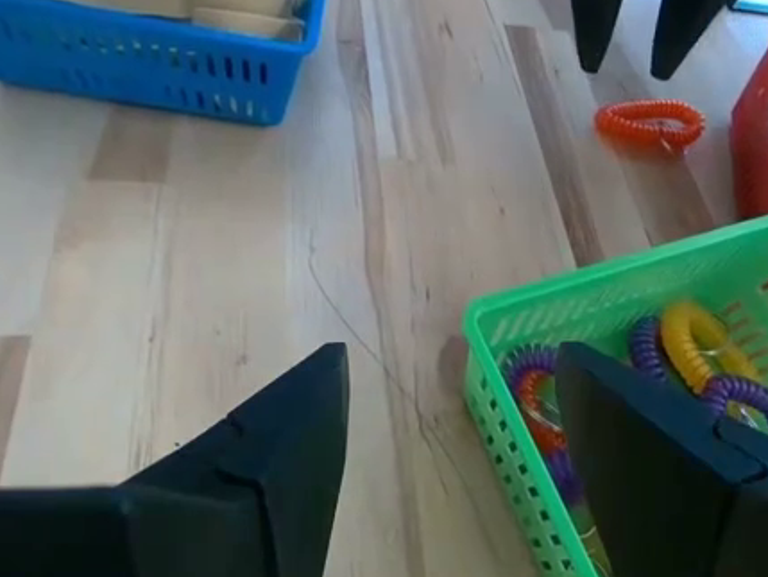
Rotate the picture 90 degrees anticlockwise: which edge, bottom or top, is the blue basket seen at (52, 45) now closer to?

bottom

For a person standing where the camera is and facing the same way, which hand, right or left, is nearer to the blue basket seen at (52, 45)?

left

